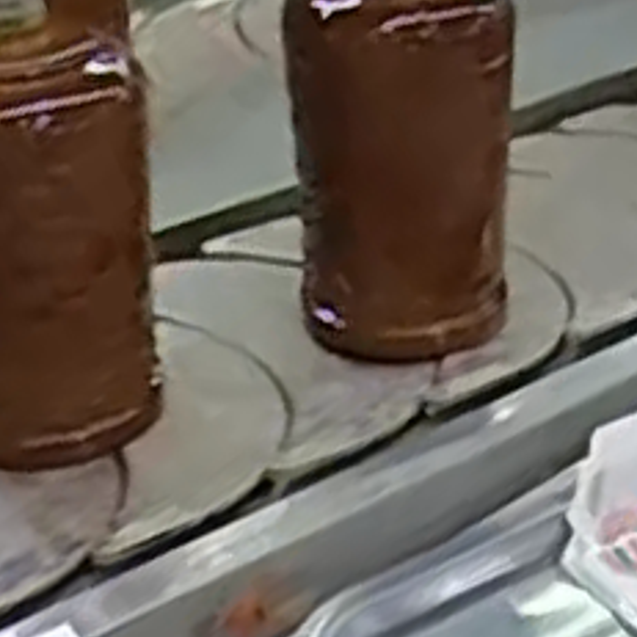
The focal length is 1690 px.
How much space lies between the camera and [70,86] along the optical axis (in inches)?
24.61

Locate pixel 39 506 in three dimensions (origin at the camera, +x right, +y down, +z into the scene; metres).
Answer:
(-0.103, 0.070, 0.640)

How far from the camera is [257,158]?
910mm

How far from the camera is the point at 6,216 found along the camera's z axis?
0.606 metres

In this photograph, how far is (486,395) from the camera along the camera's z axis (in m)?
0.701

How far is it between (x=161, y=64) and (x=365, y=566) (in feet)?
1.657

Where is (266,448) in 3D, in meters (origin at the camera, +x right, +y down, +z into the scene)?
(-0.020, 0.051, 0.670)

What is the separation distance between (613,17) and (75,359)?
758mm

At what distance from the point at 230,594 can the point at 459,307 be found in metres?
0.193

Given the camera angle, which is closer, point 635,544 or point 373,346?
point 635,544

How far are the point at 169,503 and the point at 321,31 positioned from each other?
0.644ft

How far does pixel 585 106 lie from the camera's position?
0.970m

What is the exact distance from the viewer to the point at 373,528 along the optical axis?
0.618m

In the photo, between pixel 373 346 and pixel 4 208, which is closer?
pixel 4 208

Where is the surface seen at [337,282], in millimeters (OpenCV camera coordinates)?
(8, -16, 733)

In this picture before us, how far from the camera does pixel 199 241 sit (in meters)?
0.824

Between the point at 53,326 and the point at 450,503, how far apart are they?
162 millimetres

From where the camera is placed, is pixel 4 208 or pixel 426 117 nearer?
pixel 4 208

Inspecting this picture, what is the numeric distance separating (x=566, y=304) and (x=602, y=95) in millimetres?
239

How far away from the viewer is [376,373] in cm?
71.7

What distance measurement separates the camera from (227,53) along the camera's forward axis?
3.482 ft
